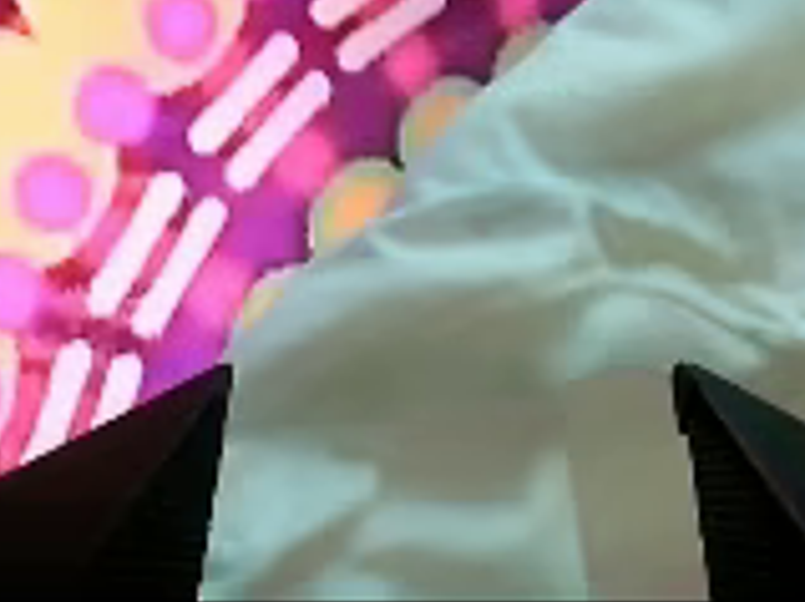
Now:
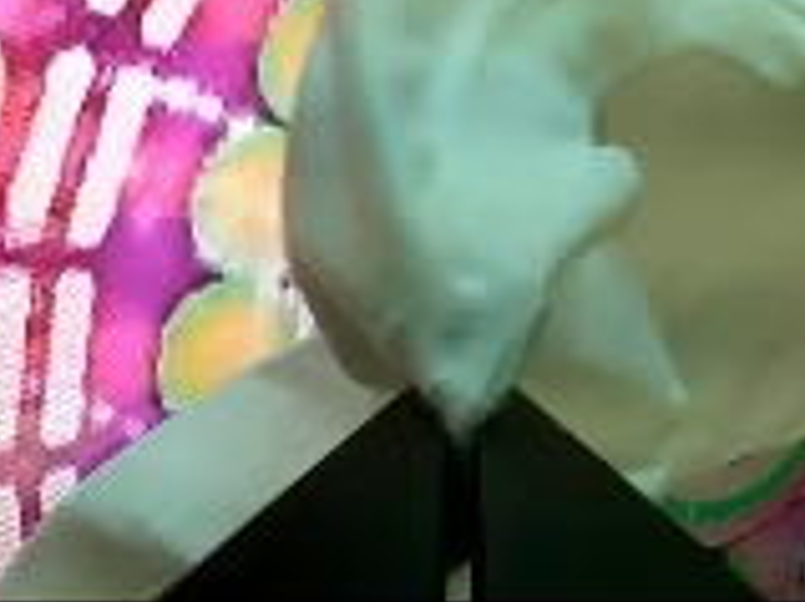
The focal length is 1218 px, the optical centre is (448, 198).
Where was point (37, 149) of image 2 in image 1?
[120, 250]
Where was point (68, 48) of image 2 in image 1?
[166, 172]
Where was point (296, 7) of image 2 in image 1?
[349, 178]
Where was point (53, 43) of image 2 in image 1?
[153, 168]
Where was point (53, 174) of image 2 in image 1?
[126, 273]
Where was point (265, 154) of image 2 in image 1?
[297, 292]
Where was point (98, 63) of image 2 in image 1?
[184, 191]
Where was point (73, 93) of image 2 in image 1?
[158, 211]
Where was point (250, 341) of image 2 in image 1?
hidden
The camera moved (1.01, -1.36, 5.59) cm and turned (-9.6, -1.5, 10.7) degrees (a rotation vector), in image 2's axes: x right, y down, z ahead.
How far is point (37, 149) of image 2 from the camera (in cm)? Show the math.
In image 1: (120, 250)
Lens distortion: small
Without the rotation = (120, 250) rotated by (9.6, 1.5, -10.7) degrees = (149, 104)
Shift in x = 149 - 37 = 112 px
Pixels from centre = 149 - 448 = -299 px
Depth = (focal length * move right - pixels from centre * move ahead) / shift = (1218 * 1.01 - (-299) * 5.59) / 112 = (1230.18 - (-1671.41)) / 112 = 2901.59 / 112 = 25.9 cm
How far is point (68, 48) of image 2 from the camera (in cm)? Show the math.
In image 1: (166, 172)
Lens distortion: small
Without the rotation = (166, 172) rotated by (9.6, 1.5, -10.7) degrees = (176, 18)
Shift in x = 176 - 68 = 108 px
Pixels from centre = 176 - 448 = -272 px
Depth = (focal length * move right - pixels from centre * move ahead) / shift = (1218 * 1.01 - (-272) * 5.59) / 108 = (1230.18 - (-1520.48)) / 108 = 2750.66 / 108 = 25.5 cm
